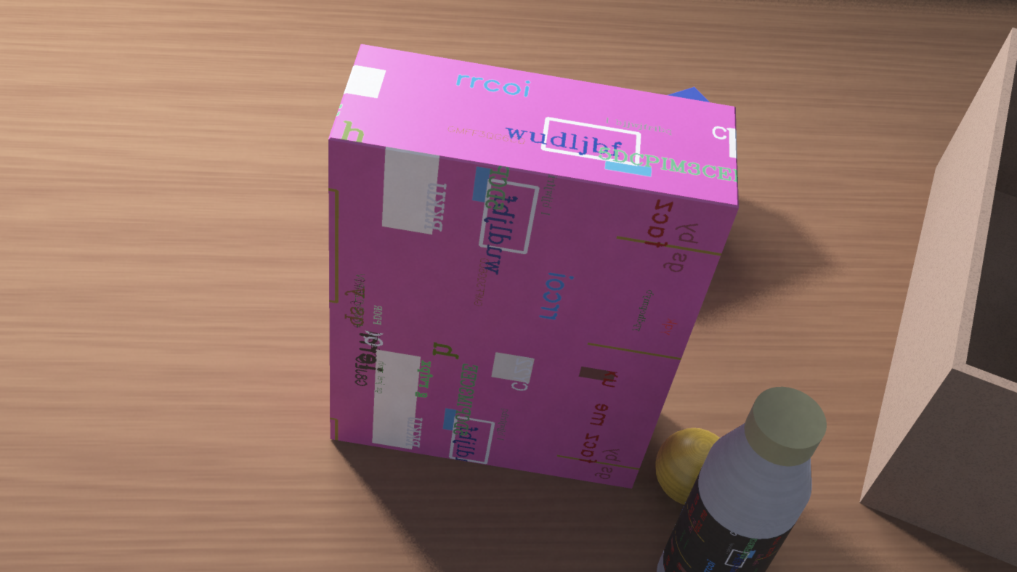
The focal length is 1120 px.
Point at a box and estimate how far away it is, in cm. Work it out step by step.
Location: (517, 260)
Opposite edges: (329, 238), (703, 301)
Size in the image = √((703 − 329)² + (301 − 238)²) = 379 px
Actual size ≈ 15.9 cm
Depth = focal length × actual size / size in the image = 1120 × 15.9 / 379 = 47.0 cm
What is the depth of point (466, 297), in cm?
48.7
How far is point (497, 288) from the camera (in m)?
0.480
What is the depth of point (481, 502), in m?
0.570
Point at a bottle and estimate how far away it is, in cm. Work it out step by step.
Location: (749, 488)
Opposite edges: (701, 468), (800, 514)
Size in the image = √((800 − 701)² + (514 − 468)²) = 109 px
Actual size ≈ 4.5 cm
Depth = focal length × actual size / size in the image = 1120 × 4.5 / 109 = 46.2 cm
